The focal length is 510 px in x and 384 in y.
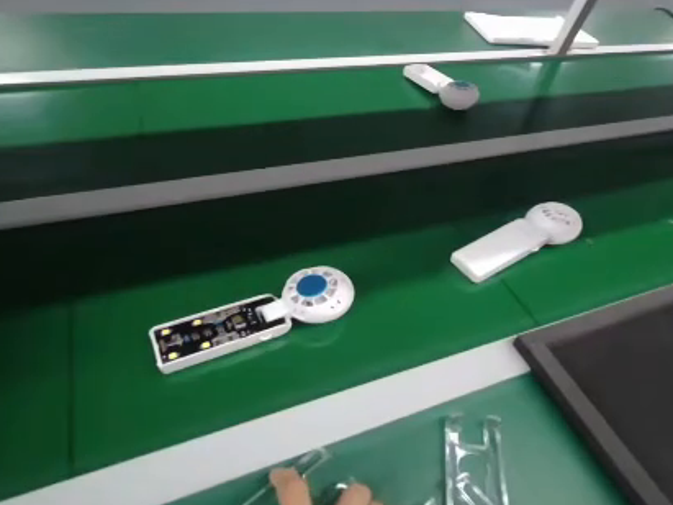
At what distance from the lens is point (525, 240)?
0.573 metres

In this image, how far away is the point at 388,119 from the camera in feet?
2.598

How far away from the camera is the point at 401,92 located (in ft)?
2.675

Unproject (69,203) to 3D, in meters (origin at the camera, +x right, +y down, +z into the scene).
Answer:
(-0.274, -0.072, 0.561)

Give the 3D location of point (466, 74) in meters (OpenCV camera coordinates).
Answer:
(0.285, -0.509, 1.010)

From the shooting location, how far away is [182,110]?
757 mm

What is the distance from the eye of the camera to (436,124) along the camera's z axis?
82.6cm

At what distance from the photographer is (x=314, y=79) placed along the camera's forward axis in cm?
81.2

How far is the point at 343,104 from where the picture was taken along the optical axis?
789mm

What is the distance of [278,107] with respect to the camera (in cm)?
77.1

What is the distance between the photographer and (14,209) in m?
0.553
